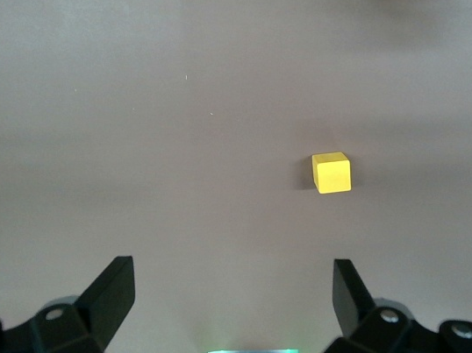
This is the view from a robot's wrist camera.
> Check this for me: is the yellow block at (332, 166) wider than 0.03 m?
Yep
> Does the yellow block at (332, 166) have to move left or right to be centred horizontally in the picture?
left
